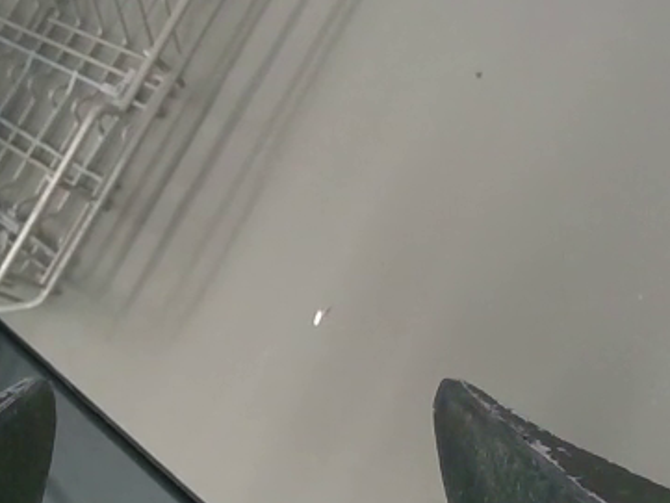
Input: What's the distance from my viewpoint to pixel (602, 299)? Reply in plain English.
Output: 331 mm or so.
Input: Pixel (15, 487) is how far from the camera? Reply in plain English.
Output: The camera is 117 mm from pixel (15, 487).
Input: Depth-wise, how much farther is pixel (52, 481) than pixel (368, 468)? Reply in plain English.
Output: 75 mm, approximately.
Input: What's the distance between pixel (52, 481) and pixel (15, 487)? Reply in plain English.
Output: Around 347 mm, point to point.
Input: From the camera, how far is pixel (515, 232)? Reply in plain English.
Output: About 356 mm.
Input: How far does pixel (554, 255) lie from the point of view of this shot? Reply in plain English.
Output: 346 mm from the camera.
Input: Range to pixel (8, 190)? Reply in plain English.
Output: It's about 517 mm away.
